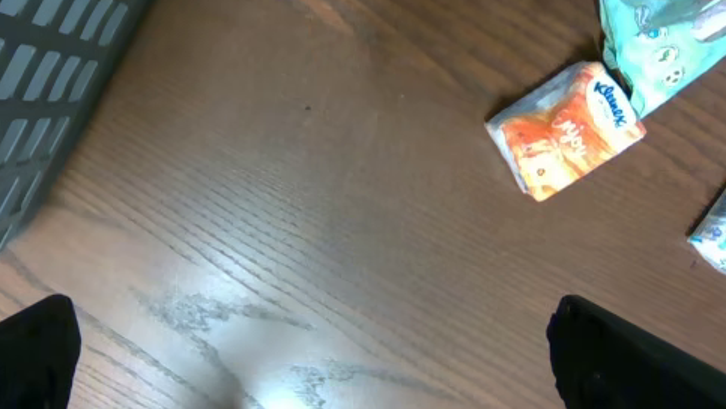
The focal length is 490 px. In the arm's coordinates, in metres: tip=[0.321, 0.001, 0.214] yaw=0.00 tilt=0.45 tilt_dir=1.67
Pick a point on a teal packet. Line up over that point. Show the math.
Teal packet: pixel (677, 21)
Going straight down, the gripper lands at: (322, 202)
Offset right in the image ≈ 0.195 m
Offset up in the image ≈ 0.107 m
Image right, in the arm's axes = (cos(yaw), sin(yaw)) = (cos(0.00), sin(0.00)) = (1.000, 0.000)
Image up, in the arm's axes = (-sin(yaw), cos(yaw)) = (0.000, 1.000)
Move = offset right · image right + offset up · image up = 0.195 · (1.000, 0.000) + 0.107 · (0.000, 1.000) = (0.195, 0.107) m
Goal = tip + move = (0.321, 0.001) + (0.195, 0.107) = (0.516, 0.108) m
Length of the move = √(0.195² + 0.107²) = 0.222 m
Lined up already (within 0.02 m)? 0.222 ≥ 0.02, so no
